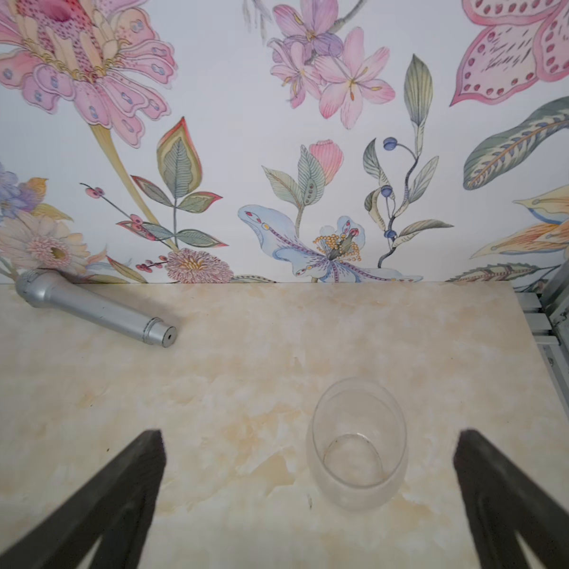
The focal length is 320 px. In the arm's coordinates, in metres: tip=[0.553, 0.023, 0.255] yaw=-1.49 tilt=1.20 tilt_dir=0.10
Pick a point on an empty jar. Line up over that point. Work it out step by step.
Empty jar: at (355, 443)
Spot straight below the gripper: (327, 536)
Offset right in the image: about 0.029 m
Offset up in the image: about 0.067 m
Image right, in the arm's axes = (cos(yaw), sin(yaw)) = (cos(-1.49), sin(-1.49)) = (0.081, -0.997)
Image up, in the arm's axes = (-sin(yaw), cos(yaw)) = (0.997, 0.081)
Move = offset right * image right + offset up * image up = 0.029 * (0.081, -0.997) + 0.067 * (0.997, 0.081) = (0.069, -0.023) m
New position = tip + move = (0.553, 0.023) + (0.069, -0.023) = (0.622, 0.000) m
Distance to move = sqrt(0.069^2 + (-0.023)^2) = 0.073 m
Lined up already (within 0.02 m)? 0.073 >= 0.02, so no
